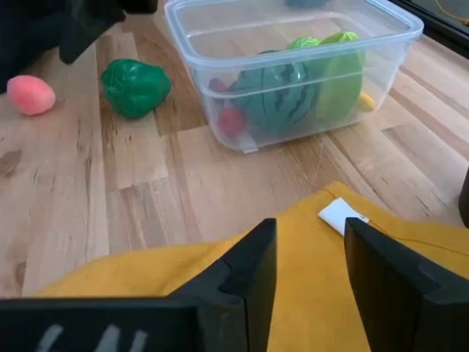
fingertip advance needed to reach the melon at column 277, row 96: 13.1 centimeters
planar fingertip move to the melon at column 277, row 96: Left: 1.4 centimeters; up: 3.1 centimeters
